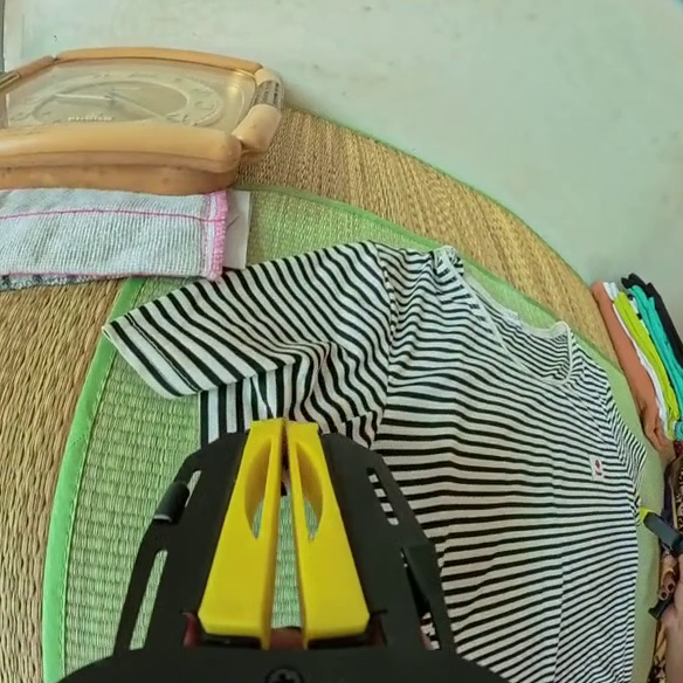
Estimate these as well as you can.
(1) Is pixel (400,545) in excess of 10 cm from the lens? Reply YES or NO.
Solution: NO
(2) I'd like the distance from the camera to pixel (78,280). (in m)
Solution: Its depth is about 0.188 m.
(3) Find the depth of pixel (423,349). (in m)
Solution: Estimated at 0.303 m.
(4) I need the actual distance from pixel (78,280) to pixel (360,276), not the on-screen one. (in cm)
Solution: Looks like 23.1 cm.
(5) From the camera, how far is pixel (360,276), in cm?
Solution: It's roughly 30.5 cm from the lens.
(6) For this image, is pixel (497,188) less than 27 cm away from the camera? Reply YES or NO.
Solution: NO
